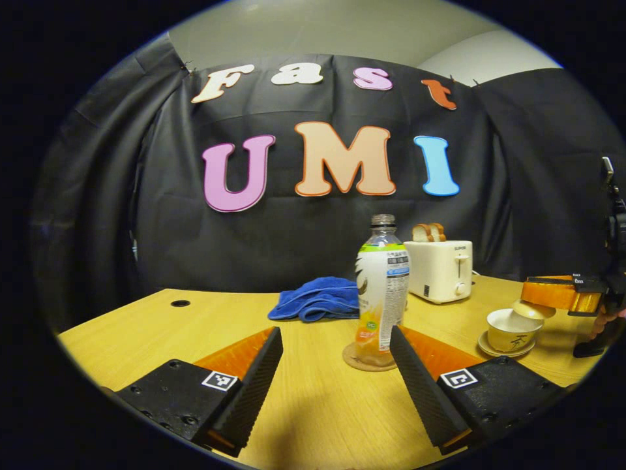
farthest of point (181, 339) and point (349, 272) - Point (349, 272).
farthest of point (505, 299) and point (223, 145) - Point (223, 145).
3D distance between point (505, 299) and point (401, 215) - 490 mm.
